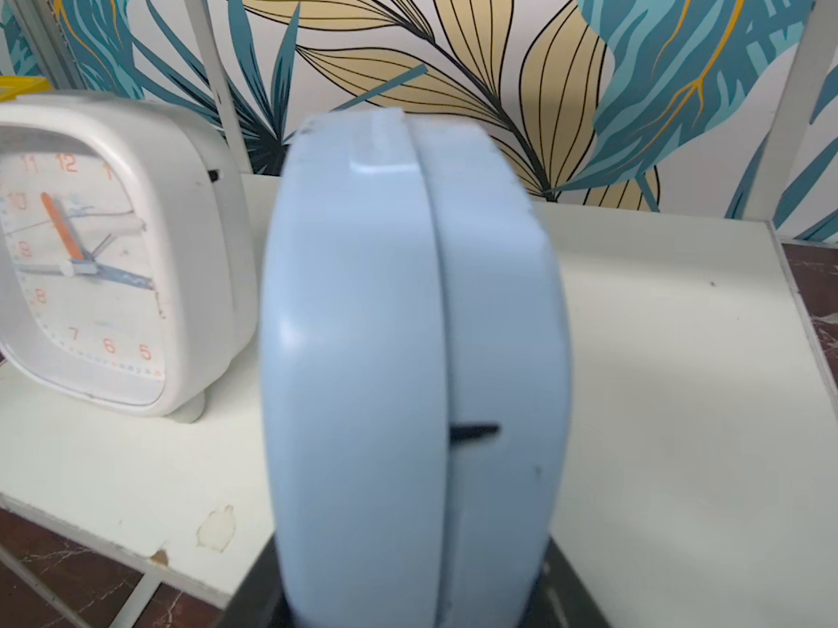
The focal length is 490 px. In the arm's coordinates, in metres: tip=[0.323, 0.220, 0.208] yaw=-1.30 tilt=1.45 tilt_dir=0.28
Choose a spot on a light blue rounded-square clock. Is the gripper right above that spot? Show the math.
Light blue rounded-square clock: at (411, 317)
Where the gripper would land: (409, 540)
Offset right in the image ≈ 0.005 m
Offset up in the image ≈ -0.007 m (measured parallel to the ground, though from here the point appears above the landing spot)
Image right, in the arm's axes = (cos(yaw), sin(yaw)) = (cos(-1.30), sin(-1.30)) = (0.267, -0.964)
Image up, in the arm's axes = (-sin(yaw), cos(yaw)) = (0.964, 0.267)
Move = offset right · image right + offset up · image up = 0.005 · (0.267, -0.964) + (-0.007) · (0.964, 0.267) = (-0.005, -0.007) m
Goal = tip + move = (0.323, 0.220) + (-0.005, -0.007) = (0.318, 0.213) m
Length of the move = √((-0.005)² + (-0.007)²) = 0.009 m
Lined up (within 0.02 m)? 0.009 < 0.02, so yes
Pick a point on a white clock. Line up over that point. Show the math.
White clock: at (91, 190)
Where the gripper would land: (409, 540)
Offset right in the image ≈ -0.090 m
Offset up in the image ≈ 0.079 m
Image right, in the arm's axes = (cos(yaw), sin(yaw)) = (cos(-1.30), sin(-1.30)) = (0.267, -0.964)
Image up, in the arm's axes = (-sin(yaw), cos(yaw)) = (0.964, 0.267)
Move = offset right · image right + offset up · image up = -0.090 · (0.267, -0.964) + 0.079 · (0.964, 0.267) = (0.052, 0.108) m
Goal = tip + move = (0.323, 0.220) + (0.052, 0.108) = (0.375, 0.328) m
Length of the move = √(0.052² + 0.108²) = 0.120 m
Lined up before the move (within 0.02 m)? 0.120 ≥ 0.02, so no
